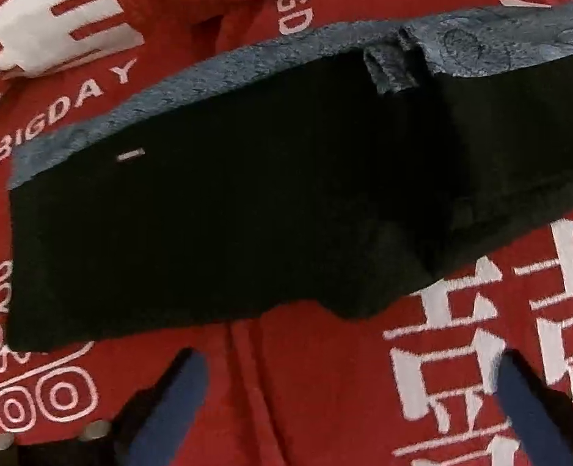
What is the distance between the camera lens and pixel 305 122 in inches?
10.32

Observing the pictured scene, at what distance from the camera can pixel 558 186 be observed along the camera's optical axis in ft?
0.64

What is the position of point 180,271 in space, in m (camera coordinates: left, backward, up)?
(0.076, -0.262, -0.027)

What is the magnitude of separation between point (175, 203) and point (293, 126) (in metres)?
0.10

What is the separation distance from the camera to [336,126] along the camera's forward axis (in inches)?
10.08

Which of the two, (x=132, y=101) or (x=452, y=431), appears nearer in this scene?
(x=452, y=431)

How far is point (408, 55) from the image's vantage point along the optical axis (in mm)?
239

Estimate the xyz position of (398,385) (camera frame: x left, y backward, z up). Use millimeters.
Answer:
(-76, -239, -107)

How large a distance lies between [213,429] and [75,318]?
14.0 centimetres

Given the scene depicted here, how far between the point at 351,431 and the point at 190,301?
0.493 feet

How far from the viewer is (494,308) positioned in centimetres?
23.0

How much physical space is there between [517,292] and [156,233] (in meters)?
0.27

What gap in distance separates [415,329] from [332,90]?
18.0 cm

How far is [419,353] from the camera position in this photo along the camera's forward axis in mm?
238

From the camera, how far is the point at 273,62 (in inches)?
10.49

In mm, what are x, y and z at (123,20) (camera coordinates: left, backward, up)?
(160, -287, 194)

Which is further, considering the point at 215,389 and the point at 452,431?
the point at 215,389

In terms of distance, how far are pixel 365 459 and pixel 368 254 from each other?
0.16 m

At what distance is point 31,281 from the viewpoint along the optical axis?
0.28 metres

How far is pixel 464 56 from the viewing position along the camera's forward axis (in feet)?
0.72

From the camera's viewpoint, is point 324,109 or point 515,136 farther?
point 324,109
